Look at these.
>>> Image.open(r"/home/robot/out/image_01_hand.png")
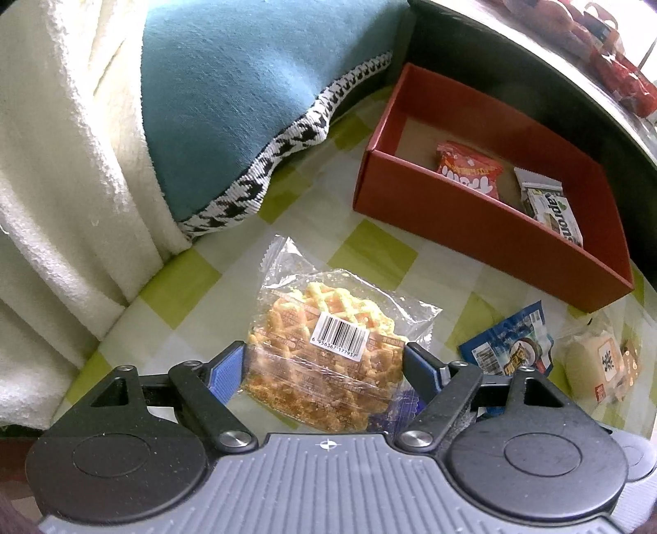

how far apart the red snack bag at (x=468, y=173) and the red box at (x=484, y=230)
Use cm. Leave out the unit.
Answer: 7.2
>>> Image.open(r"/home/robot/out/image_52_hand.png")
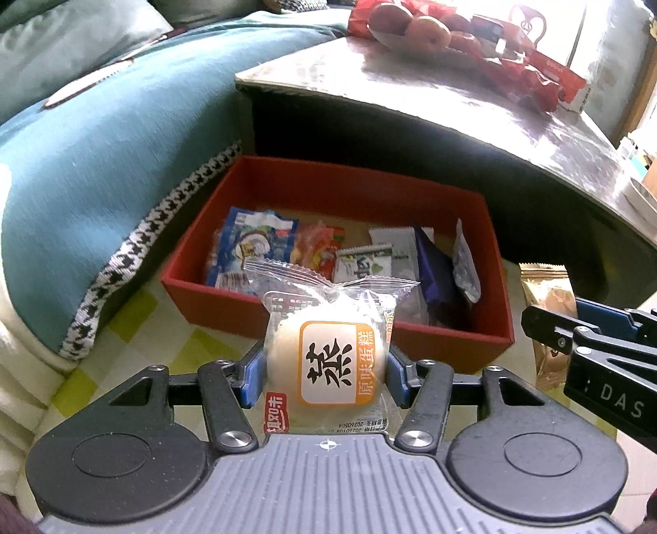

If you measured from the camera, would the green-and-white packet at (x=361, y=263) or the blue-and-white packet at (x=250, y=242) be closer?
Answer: blue-and-white packet
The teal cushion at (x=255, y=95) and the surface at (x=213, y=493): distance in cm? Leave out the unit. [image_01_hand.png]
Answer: 17.7
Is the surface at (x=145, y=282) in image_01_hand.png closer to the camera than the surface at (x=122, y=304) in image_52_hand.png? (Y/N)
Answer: Y
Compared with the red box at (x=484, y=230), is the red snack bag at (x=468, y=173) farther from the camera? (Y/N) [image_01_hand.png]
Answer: Y
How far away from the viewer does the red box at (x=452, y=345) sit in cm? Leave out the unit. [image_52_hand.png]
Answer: 21.2
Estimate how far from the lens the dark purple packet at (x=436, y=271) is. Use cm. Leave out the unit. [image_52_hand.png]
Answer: 25.5
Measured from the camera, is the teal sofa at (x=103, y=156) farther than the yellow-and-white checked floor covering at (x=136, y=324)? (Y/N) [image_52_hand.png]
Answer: N
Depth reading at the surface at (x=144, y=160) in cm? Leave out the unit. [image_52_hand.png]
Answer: 23.0
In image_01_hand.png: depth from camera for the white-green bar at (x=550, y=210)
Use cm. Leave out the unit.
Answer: 23.7
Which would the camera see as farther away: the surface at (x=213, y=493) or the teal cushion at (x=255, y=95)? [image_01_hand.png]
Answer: teal cushion at (x=255, y=95)
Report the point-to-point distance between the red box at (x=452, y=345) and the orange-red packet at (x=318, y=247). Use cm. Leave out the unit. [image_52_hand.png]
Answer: 14.6
